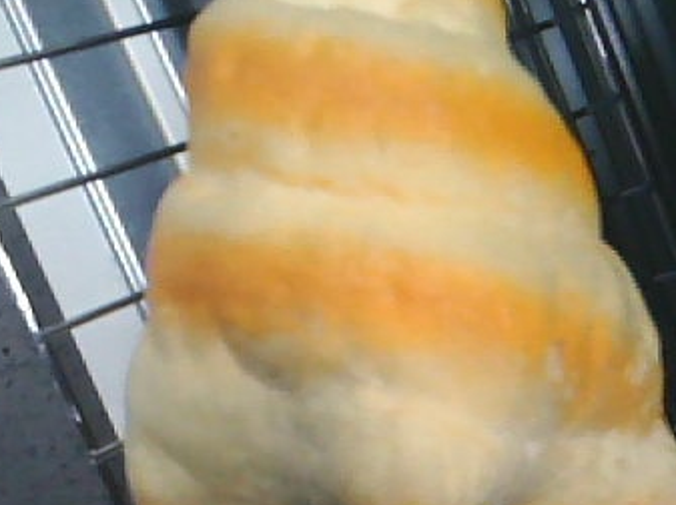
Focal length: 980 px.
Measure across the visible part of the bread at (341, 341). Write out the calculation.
Physical size: about 6.1 cm
Endpoints: (132, 426), (598, 237)
Size in the image = sqrt((598 - 132)^2 + (426 - 237)^2) = 503 px
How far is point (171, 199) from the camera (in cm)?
11.6
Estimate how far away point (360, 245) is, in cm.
10.7
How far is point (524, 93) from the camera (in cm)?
12.4
